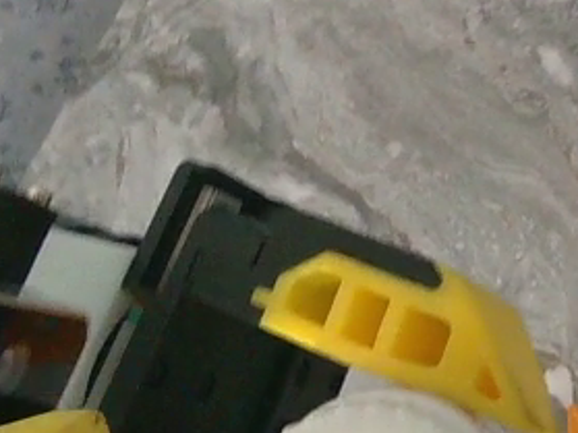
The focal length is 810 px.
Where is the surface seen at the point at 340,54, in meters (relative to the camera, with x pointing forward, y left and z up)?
(0.560, -0.036, 0.113)

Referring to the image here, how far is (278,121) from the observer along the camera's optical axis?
0.581 meters

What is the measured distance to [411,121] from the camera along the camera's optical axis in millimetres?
504

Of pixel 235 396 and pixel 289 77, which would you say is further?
pixel 289 77

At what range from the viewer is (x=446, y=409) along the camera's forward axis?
11.8 cm

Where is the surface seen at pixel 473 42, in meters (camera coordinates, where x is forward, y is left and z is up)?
(0.489, -0.115, 0.109)

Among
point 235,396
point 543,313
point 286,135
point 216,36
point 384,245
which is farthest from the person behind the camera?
point 216,36

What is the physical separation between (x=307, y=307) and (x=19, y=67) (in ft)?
2.235

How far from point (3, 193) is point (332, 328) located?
67mm

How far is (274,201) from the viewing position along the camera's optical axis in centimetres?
20.6

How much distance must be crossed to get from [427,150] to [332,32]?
13.4cm

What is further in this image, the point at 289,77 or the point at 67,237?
the point at 289,77

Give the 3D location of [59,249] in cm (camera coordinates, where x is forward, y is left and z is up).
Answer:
(18.5, 4.8, -0.6)

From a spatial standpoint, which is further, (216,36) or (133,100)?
(133,100)

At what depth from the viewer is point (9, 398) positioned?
0.155 meters

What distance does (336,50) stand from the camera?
56.4 cm

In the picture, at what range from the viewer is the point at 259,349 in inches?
8.16

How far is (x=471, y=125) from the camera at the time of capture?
474 mm

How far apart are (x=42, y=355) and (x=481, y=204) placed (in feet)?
1.097

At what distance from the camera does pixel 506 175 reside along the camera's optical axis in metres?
0.449

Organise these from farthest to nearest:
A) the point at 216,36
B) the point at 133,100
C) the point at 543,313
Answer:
the point at 133,100, the point at 216,36, the point at 543,313

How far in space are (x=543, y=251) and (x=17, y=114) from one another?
0.558 meters

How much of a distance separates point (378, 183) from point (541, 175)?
0.111 metres
